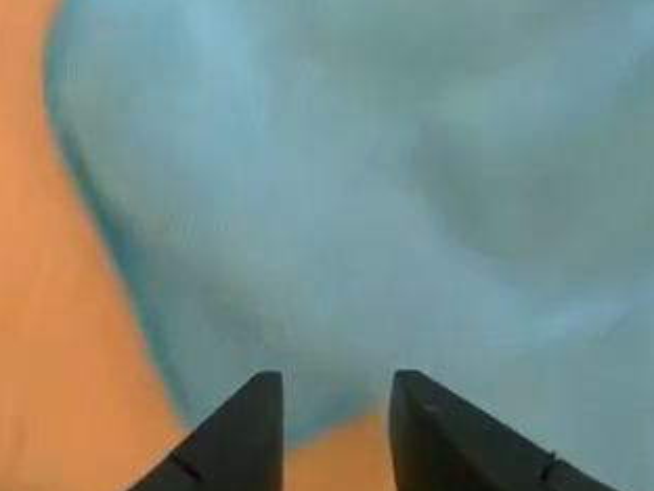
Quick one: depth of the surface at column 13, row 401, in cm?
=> 17.6
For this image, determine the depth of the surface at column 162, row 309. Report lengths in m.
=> 0.177
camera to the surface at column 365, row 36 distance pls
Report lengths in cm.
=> 18.2
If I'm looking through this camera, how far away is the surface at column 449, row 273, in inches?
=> 7.0
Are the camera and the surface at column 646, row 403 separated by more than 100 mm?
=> yes
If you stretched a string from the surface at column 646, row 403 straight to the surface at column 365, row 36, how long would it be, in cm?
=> 11.9
